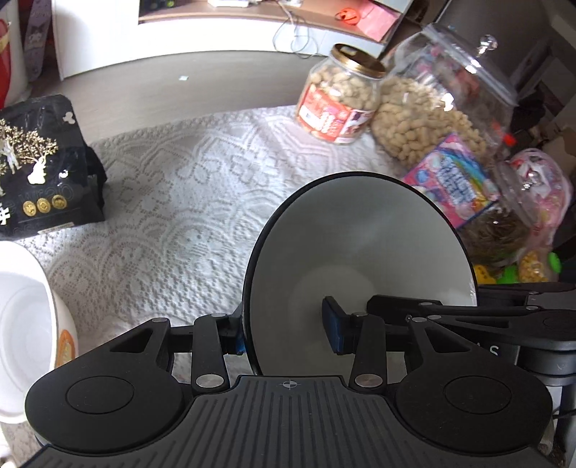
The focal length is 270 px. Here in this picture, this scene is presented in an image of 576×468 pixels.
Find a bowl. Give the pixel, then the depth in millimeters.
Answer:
[360,245], 161 millimeters

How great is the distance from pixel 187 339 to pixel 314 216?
8.2 cm

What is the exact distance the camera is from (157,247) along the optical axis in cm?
25.6

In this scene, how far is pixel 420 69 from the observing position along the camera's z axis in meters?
0.332

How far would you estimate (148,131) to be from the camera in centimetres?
32.1

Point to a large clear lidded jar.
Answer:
(439,108)

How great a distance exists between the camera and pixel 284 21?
1.210 meters

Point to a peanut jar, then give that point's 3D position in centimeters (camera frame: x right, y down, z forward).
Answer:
(342, 101), at (7.7, -19.6, 34.8)

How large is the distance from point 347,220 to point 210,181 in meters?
0.216

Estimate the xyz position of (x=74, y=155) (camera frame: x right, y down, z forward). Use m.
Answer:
(-0.186, -0.071, 0.170)

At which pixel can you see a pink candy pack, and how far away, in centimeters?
[450, 180], 35.2 centimeters

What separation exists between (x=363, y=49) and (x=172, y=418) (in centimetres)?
220.4

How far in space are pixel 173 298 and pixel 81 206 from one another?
0.431ft

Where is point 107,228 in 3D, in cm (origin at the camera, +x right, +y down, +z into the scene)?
(-19.8, -1.0, 24.5)

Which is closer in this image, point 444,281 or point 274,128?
point 444,281

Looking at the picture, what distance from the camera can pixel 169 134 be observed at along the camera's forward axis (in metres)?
0.329

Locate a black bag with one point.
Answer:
(40, 169)

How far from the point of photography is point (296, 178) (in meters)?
0.354

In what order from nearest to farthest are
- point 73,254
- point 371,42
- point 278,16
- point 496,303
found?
point 496,303
point 73,254
point 278,16
point 371,42

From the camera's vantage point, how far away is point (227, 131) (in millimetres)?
360

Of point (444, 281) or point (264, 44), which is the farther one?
point (264, 44)

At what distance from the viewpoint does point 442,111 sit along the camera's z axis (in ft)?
1.169

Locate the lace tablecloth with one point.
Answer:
[180, 216]
